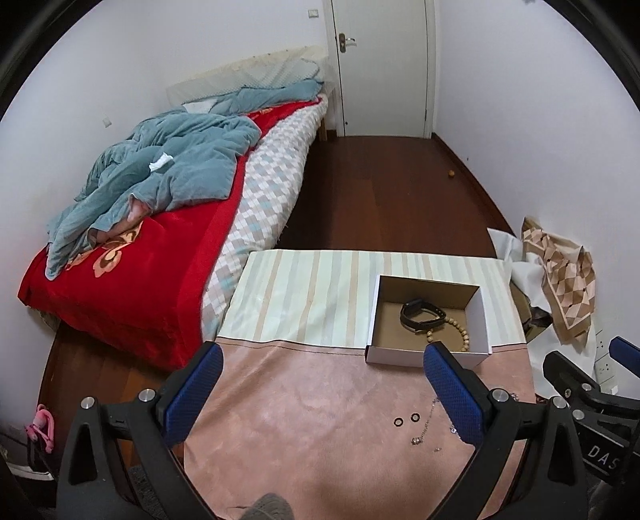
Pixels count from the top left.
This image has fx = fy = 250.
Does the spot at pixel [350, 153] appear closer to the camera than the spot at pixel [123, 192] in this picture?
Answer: no
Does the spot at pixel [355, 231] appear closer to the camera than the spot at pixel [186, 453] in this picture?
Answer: no
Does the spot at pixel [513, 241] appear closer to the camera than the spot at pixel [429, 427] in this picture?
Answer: no
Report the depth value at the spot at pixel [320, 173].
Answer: Approximately 1.630 m.
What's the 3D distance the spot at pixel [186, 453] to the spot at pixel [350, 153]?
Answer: ~2.052 m
